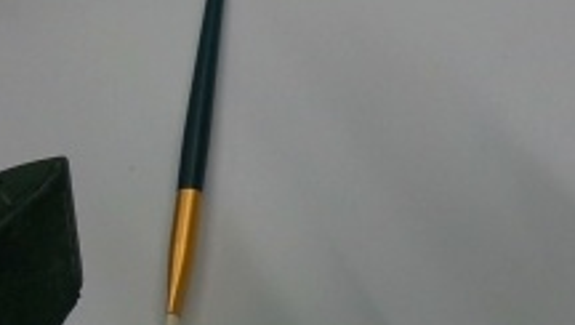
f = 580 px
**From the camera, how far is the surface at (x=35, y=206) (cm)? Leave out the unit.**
7.7

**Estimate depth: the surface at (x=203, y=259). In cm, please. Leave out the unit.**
16.3

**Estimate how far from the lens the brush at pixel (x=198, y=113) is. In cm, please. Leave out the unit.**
18.3

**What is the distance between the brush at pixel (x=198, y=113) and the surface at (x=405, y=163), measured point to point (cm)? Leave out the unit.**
6.6

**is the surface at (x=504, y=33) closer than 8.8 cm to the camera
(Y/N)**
N

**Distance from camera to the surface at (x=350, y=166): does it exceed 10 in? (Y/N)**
N

